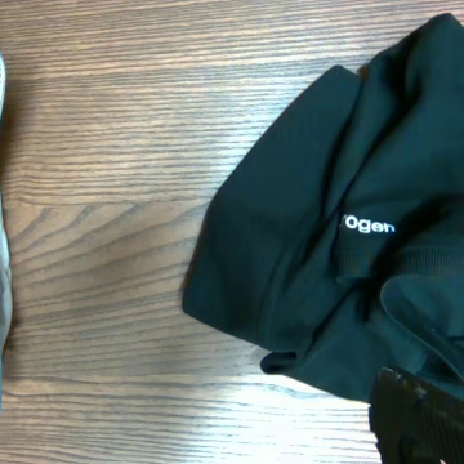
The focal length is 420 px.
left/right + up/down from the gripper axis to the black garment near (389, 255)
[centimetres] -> right by 12 cm and down by 5 cm
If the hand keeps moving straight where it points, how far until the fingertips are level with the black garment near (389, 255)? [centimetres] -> around 14 cm
